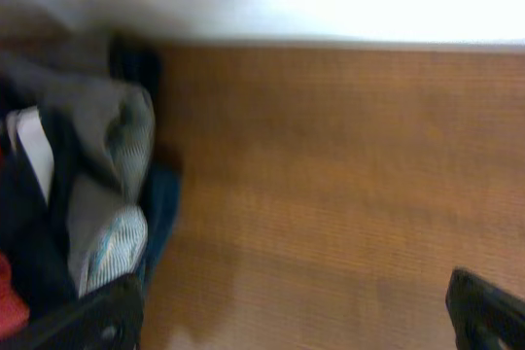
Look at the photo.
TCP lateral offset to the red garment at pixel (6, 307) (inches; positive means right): -5.2
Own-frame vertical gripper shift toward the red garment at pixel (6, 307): down
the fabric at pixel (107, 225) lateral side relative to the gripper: left
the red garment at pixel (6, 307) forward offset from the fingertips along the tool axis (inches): 1.2
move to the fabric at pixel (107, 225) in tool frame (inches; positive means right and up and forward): -4.1, -1.2, 2.9
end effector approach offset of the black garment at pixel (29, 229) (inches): 2.6
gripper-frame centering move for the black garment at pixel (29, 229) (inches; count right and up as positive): -5.6, -1.1
